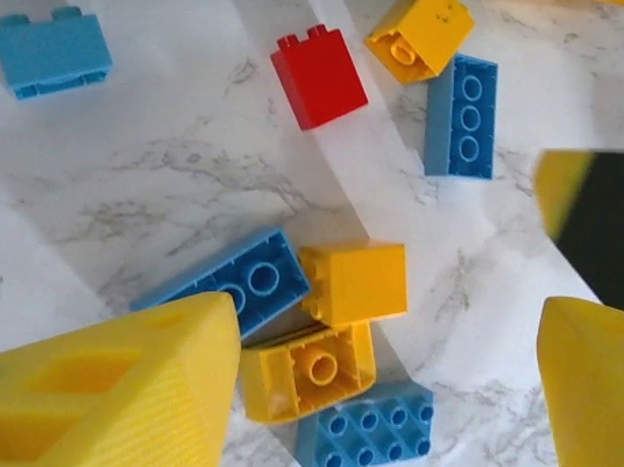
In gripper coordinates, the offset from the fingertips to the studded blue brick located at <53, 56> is 11.1cm left, 1.6cm up and 9.7cm forward.
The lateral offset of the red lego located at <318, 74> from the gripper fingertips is 3.4cm left.
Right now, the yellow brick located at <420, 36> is 18.0cm from the gripper tips.
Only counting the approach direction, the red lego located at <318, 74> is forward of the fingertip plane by 16.0cm.
